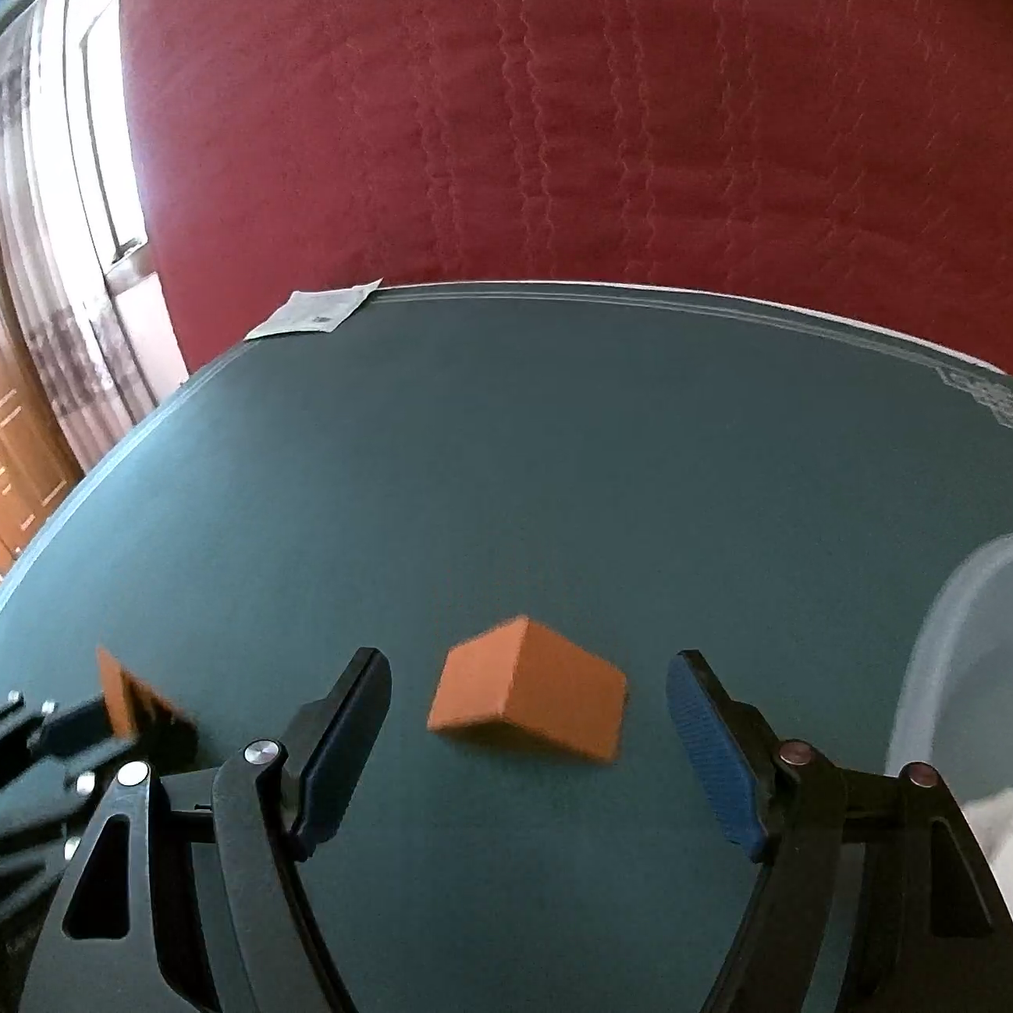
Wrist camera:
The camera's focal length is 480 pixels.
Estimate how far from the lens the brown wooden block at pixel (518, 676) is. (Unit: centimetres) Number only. 11.2
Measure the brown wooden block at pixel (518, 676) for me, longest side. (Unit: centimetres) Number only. 5.3
